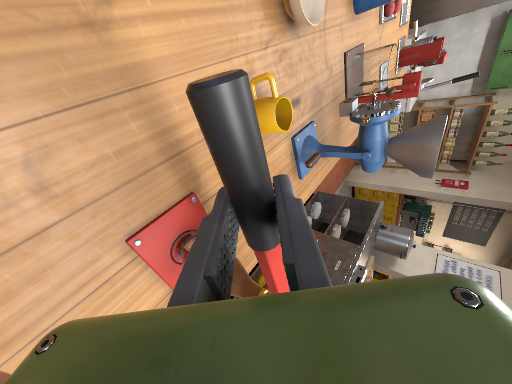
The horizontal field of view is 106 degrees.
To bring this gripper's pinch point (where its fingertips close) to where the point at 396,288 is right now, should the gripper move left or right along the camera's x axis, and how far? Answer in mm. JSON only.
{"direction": "right", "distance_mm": 29}

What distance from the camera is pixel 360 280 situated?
1635mm

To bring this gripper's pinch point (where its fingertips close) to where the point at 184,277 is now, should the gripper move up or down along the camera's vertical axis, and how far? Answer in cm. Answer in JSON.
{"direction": "down", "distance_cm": 3.8}

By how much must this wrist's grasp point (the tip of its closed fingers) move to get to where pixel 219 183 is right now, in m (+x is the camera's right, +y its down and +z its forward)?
(-0.083, -0.013, 0.288)

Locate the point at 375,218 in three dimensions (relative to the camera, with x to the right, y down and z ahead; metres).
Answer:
(1.273, 0.282, 2.046)

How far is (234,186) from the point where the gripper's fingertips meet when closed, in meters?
0.054

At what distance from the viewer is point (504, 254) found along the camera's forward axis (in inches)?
143.26

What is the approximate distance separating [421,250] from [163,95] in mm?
3004

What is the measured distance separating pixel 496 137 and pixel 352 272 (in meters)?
3.306

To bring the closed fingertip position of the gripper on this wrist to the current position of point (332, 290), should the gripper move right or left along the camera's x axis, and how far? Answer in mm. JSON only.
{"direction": "right", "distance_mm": 17}

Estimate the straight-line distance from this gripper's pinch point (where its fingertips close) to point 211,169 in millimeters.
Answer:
286

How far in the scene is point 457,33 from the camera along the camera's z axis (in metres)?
2.507

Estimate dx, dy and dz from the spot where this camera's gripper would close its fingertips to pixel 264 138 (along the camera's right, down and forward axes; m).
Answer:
(0.023, -0.138, 0.372)

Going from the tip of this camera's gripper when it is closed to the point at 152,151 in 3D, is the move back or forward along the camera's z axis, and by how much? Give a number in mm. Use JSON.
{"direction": "forward", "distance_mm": 175}

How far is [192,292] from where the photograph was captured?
0.212ft

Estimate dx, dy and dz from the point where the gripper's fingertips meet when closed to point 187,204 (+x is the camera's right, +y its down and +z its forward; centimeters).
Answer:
(-13.3, 3.0, 22.6)

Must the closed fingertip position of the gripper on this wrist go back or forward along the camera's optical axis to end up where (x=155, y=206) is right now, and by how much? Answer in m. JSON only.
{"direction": "forward", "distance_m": 0.194}

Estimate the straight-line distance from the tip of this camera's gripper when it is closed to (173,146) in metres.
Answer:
0.259

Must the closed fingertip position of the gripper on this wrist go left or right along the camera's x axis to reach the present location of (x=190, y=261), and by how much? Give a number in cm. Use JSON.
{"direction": "left", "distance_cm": 2.7}

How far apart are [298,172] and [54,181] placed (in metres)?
0.590
